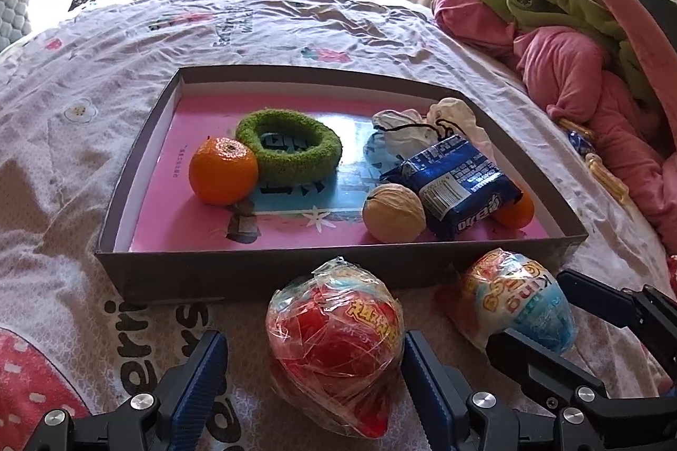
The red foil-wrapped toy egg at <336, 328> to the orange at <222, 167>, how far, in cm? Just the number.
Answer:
11.1
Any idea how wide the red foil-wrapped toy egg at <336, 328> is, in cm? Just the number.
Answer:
4.3
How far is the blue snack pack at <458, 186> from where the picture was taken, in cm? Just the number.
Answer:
17.6
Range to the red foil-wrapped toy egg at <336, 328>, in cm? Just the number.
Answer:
9.3
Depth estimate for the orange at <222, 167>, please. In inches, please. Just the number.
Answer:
6.4
